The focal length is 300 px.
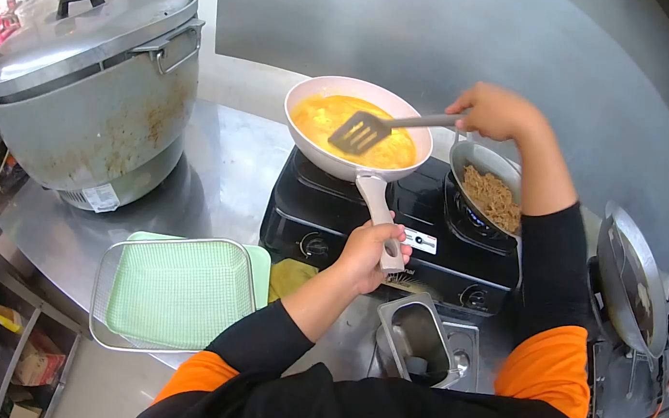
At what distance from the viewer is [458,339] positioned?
57.3 centimetres

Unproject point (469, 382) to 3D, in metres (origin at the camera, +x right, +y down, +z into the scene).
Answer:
(0.304, 0.373, 0.517)

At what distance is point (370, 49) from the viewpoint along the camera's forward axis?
2.876 ft

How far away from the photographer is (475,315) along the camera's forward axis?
1.989 feet

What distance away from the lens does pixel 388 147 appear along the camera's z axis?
1.984ft

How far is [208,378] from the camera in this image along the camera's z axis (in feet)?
0.813

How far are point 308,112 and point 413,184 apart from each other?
30.1cm

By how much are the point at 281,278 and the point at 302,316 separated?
0.239 meters

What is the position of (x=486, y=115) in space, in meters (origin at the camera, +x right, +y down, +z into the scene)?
(0.160, -0.095, 0.268)

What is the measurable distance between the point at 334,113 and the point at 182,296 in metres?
0.495

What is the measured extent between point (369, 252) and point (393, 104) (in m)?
0.454

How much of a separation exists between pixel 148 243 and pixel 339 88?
543 millimetres

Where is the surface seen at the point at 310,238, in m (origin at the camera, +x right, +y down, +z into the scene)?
(-0.045, 0.055, 0.552)

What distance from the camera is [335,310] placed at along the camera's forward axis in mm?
340

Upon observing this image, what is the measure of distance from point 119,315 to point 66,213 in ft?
1.177

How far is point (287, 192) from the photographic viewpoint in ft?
1.888

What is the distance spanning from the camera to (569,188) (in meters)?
0.230

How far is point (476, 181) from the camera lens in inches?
26.21
